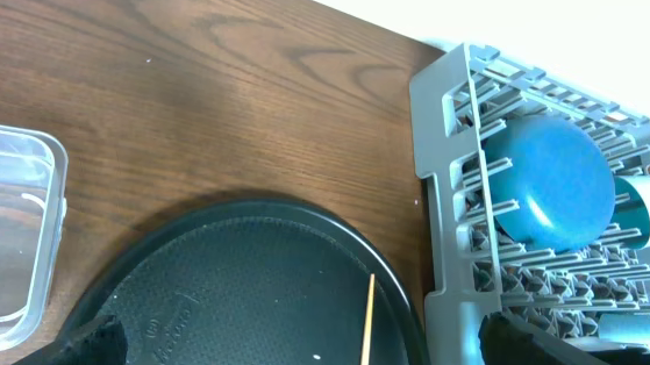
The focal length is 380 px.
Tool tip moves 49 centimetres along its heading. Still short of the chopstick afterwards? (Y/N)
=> N.
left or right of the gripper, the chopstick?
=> Right.
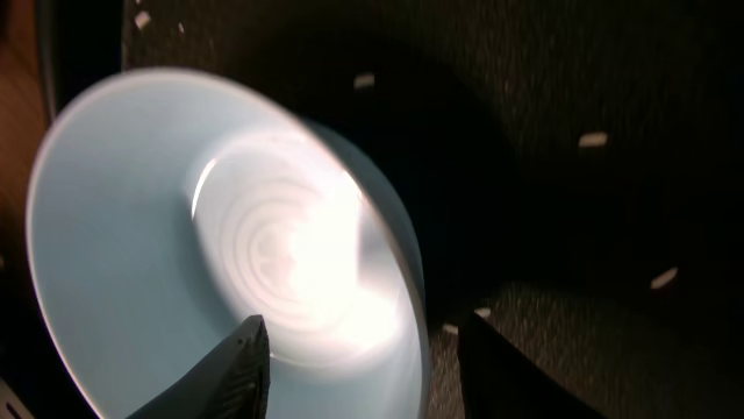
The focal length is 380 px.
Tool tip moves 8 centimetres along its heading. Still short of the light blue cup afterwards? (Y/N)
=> N.
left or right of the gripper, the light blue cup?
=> Left.
